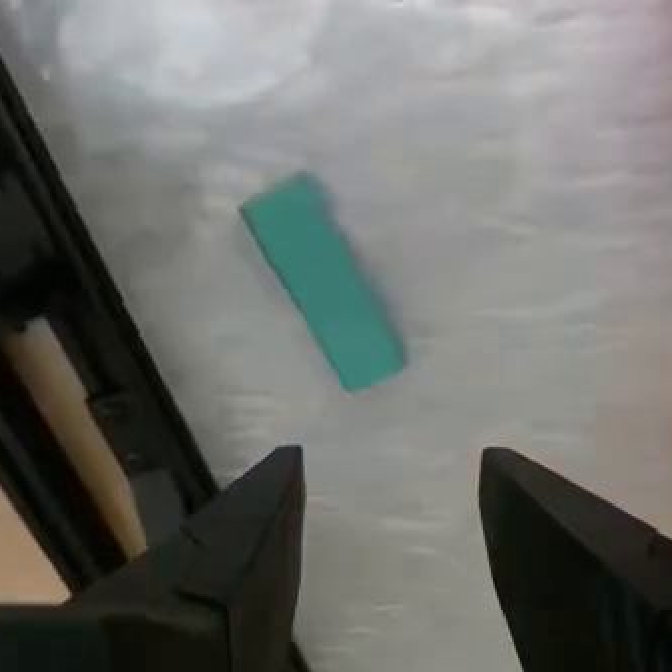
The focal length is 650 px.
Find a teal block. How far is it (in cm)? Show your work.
Pixel: (323, 279)
Edge pixels: (273, 183), (381, 380)
Apparent size = √((381 - 273)² + (380 - 183)²) = 225 px
True size ≈ 7.6 cm
Distance from the camera = focal length · true size / apparent size = 650 · 7.6 / 225 = 22.0 cm
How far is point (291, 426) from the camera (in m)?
0.26
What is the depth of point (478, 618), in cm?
29.9
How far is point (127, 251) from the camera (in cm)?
23.4
